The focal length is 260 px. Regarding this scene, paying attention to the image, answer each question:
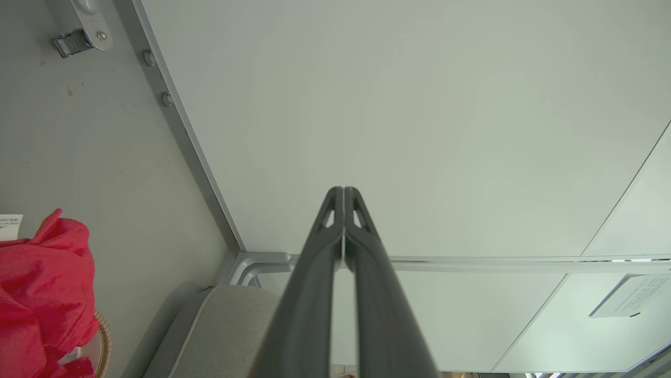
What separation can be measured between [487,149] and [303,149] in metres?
0.443

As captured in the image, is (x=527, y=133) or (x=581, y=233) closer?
(x=527, y=133)

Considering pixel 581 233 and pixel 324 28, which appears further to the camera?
pixel 581 233

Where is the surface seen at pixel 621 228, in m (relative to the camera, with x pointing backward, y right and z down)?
(-0.698, 0.822, 0.141)

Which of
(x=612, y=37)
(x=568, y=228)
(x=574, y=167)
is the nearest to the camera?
(x=612, y=37)

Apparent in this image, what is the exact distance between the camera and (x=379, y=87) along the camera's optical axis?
542mm

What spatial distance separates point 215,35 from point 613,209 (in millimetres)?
1083

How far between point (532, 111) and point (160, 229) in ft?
2.969

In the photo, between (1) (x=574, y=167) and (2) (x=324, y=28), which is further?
(1) (x=574, y=167)

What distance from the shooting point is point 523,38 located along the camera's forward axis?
45.5cm

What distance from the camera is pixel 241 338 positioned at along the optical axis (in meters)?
0.553

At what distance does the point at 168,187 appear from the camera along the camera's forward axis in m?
0.659

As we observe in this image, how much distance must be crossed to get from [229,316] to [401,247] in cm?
54.3

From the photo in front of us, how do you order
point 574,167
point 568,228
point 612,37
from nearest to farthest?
1. point 612,37
2. point 574,167
3. point 568,228

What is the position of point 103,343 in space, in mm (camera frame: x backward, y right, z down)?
(-337, -329, 230)

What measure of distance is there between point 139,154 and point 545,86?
883mm

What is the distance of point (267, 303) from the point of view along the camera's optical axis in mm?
637

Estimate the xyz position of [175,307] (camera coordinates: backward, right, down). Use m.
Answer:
(-0.675, -0.437, 0.346)

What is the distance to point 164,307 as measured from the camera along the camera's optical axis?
0.640 metres

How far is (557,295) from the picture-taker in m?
0.905

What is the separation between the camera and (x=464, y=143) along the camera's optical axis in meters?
0.597

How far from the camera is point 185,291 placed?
28.30 inches

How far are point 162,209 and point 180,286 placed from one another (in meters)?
0.229
